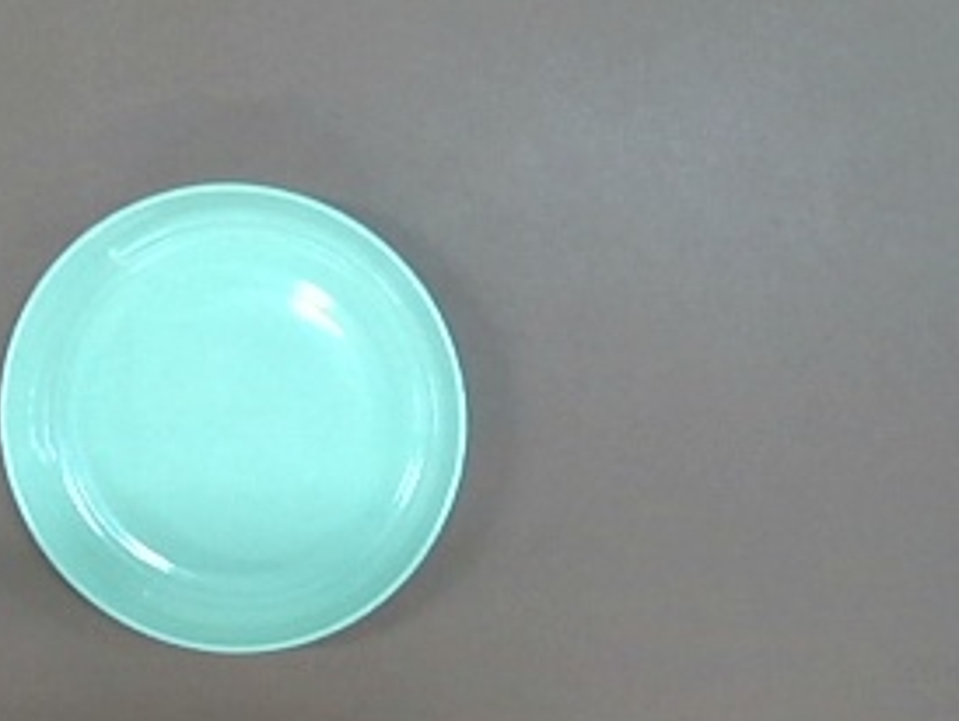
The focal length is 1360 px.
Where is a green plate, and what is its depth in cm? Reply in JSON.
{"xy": [232, 418], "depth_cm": 59.6}
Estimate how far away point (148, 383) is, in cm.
59.4
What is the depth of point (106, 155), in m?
0.580
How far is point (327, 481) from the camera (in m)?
0.600
